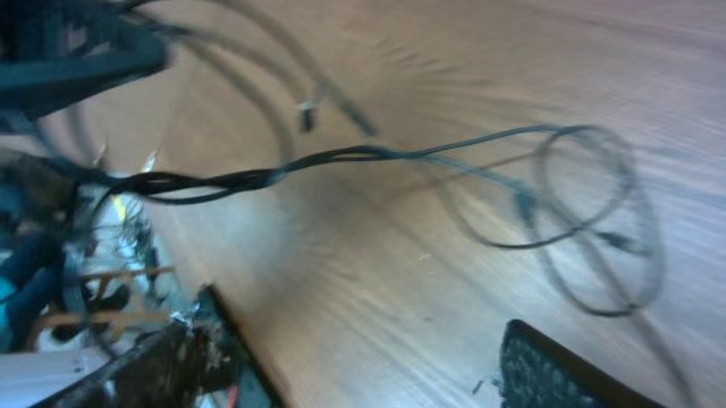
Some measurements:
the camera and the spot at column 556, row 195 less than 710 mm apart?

yes

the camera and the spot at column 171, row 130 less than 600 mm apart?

no

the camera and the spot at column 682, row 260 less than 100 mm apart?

no

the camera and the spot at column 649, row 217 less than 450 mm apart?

yes

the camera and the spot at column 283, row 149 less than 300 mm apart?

no

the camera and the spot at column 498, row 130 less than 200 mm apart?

no

